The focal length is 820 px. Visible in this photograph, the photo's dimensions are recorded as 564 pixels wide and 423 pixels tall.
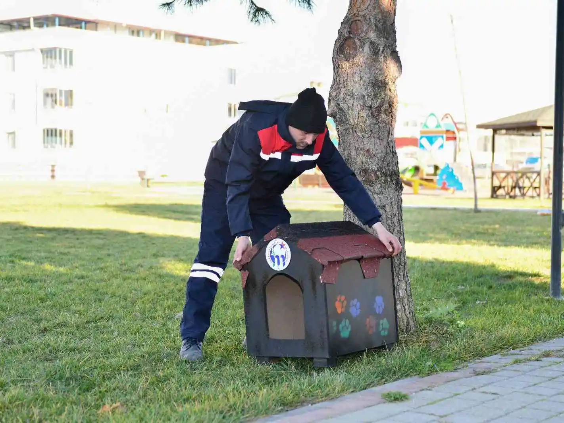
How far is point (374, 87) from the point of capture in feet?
18.1

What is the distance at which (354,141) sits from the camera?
5.58 m

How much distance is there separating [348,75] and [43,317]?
295 cm

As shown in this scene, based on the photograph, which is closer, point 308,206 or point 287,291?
point 287,291

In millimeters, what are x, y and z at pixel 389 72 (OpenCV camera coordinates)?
(732, -944, 5566)

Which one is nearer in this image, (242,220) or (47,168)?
(242,220)

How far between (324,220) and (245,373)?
13.0 meters

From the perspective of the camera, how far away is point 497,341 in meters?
5.25

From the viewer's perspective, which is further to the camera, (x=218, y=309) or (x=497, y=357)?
(x=218, y=309)

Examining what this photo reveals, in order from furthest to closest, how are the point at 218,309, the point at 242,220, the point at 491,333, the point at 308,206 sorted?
1. the point at 308,206
2. the point at 218,309
3. the point at 491,333
4. the point at 242,220

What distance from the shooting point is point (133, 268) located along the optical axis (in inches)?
363

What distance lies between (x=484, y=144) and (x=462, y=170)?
133 feet

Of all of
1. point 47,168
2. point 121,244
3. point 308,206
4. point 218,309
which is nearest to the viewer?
point 218,309

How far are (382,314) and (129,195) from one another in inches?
948

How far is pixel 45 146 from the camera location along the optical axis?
61966 mm

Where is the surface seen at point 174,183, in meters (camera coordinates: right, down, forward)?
(-5.84, -1.53, 44.73)

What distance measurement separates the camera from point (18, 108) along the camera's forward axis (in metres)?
62.9

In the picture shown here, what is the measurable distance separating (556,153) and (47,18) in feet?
215

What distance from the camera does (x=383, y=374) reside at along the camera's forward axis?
439 centimetres

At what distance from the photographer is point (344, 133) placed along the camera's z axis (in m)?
5.64

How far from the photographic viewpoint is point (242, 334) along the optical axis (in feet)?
18.7

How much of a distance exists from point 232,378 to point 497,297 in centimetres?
370

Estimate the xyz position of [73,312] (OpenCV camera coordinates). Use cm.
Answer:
(-165, 80, 649)
